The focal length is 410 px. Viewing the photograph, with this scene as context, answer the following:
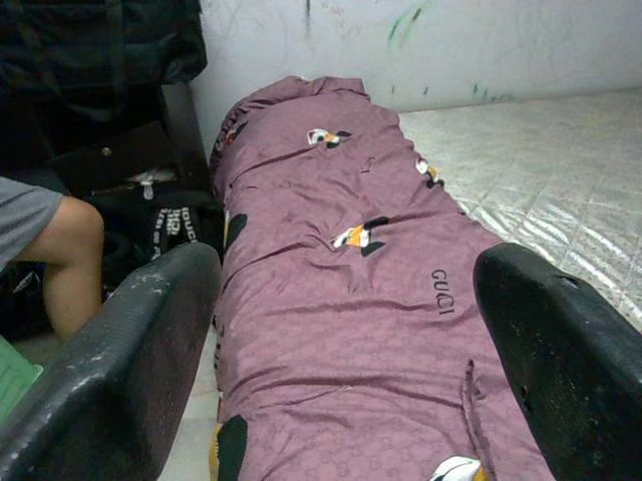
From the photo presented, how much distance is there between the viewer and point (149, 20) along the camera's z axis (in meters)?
0.852

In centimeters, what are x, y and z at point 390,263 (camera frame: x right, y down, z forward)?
(10.8, 3.9, 67.2)

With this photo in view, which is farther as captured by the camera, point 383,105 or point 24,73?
point 383,105

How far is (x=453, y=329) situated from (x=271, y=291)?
0.918 ft

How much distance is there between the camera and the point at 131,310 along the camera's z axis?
0.065 m

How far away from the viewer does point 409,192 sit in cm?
86.2

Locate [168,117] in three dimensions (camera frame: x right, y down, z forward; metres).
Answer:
(-0.373, -0.289, 0.968)

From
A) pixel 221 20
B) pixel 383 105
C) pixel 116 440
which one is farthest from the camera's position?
pixel 383 105

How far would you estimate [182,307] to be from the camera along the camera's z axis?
76 mm

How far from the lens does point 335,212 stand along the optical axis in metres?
0.818

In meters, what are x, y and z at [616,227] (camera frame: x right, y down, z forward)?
(0.546, -0.021, 0.762)

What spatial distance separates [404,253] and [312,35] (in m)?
0.876

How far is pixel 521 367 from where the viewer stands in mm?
80

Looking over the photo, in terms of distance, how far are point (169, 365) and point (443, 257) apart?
0.635m

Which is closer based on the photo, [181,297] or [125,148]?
[181,297]

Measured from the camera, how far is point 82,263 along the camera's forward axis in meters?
0.823

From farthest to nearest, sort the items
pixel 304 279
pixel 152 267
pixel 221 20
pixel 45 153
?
pixel 221 20 → pixel 45 153 → pixel 304 279 → pixel 152 267

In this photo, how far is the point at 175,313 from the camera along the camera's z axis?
7.3 centimetres

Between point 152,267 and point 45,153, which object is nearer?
point 152,267

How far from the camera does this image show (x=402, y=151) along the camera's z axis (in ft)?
3.379

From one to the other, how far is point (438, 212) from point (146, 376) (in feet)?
2.526

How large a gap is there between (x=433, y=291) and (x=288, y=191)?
1.396ft

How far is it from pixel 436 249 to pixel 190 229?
642 millimetres
